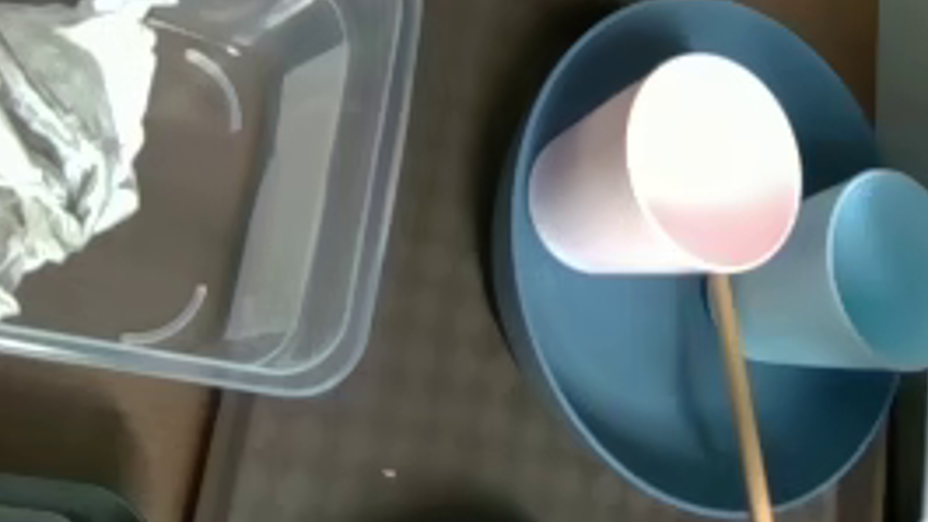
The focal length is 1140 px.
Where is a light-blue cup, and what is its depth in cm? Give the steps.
Location: (856, 299)
Opposite edges: (849, 180), (849, 366)
Size in pixels = 366 - 180 = 186 px
True size ≈ 6.9 cm
Distance from the camera = focal length · true size / size in pixels = 1140 · 6.9 / 186 = 42.3 cm
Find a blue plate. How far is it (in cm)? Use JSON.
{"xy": [614, 341], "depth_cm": 45.8}
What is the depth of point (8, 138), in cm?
28.7
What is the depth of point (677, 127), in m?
0.388
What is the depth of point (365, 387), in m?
0.397
